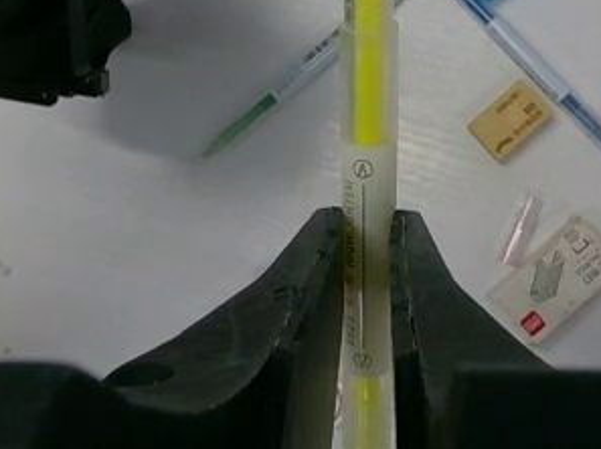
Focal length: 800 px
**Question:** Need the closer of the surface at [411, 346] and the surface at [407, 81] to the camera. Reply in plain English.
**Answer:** The surface at [411, 346], by the look of it.

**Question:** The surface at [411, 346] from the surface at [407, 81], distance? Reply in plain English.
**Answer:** The distance is about 29.0 centimeters.

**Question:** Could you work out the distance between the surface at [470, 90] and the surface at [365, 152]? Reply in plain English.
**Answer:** That's roughly 23.3 centimeters.

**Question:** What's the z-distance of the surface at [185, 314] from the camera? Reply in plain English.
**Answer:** Roughly 38.7 centimeters from the viewpoint.

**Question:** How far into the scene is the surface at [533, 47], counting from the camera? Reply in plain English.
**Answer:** I'd estimate 34.9 centimeters.

